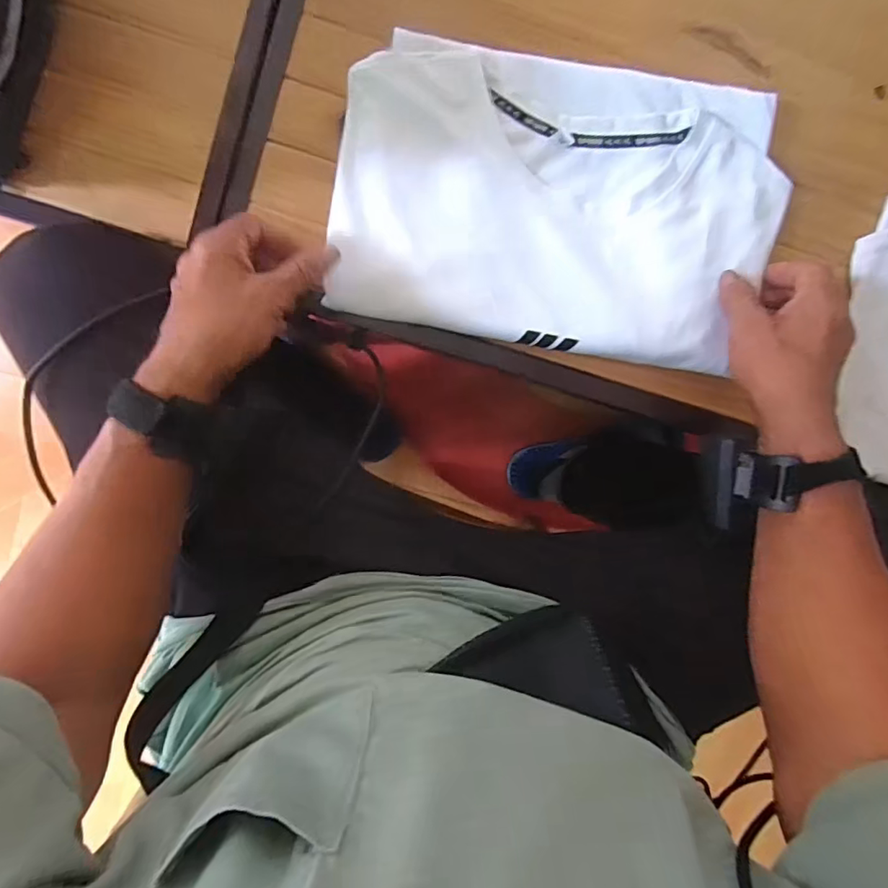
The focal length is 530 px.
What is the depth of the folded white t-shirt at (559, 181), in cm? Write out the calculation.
Opposite edges: (335, 169), (775, 244)
True size ≈ 34.7 cm
Size in the image = √((775 − 335)² + (244 − 169)²) = 446 px
Distance = focal length × true size ÷ size in the image = 530 × 34.7 ÷ 446 = 41.2 cm
